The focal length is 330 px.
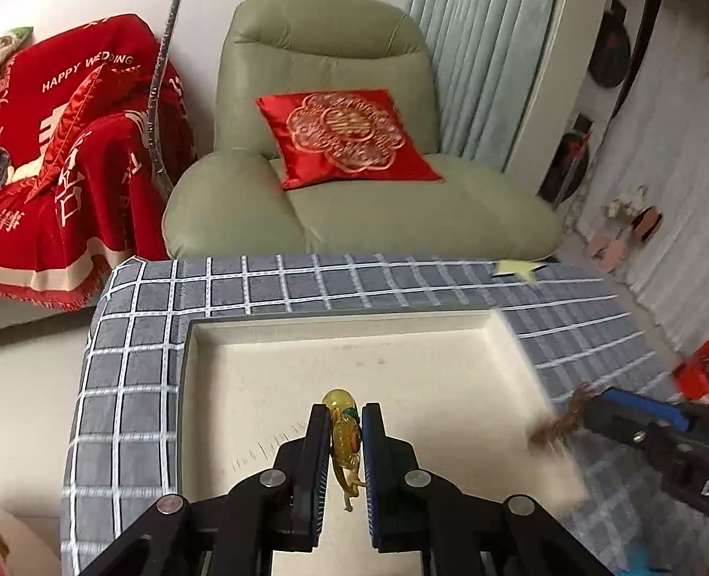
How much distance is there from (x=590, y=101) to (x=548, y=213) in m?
1.261

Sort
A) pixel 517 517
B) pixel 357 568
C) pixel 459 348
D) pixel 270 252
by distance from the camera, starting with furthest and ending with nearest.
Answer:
pixel 270 252 → pixel 459 348 → pixel 357 568 → pixel 517 517

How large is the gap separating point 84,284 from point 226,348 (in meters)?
0.607

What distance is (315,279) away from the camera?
14.07 inches

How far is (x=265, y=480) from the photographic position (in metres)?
0.066

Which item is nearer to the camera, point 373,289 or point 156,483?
point 156,483

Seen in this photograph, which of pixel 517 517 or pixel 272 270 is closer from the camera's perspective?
pixel 517 517

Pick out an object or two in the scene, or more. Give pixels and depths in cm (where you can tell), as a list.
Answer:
- shallow white tray [345, 322]: 28.6 cm
- brown beads [552, 429]
- thin yellow bracelet [343, 434]
- red-covered sofa [18, 174]
- green armchair [343, 201]: 69.5 cm

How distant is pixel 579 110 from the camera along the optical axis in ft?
4.353

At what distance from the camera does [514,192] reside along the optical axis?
84.8cm

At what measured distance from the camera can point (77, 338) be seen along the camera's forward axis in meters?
0.787

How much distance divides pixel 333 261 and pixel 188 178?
1.472 ft

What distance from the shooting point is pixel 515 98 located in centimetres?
92.8

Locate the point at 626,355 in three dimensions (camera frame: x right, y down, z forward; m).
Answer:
(0.401, 0.084, 0.362)

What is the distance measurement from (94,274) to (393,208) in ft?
2.293

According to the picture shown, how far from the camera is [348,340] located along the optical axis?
295mm

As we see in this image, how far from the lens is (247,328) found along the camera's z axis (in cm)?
26.2

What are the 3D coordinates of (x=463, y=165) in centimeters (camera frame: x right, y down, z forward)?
(34.1, -39.3, 96.9)
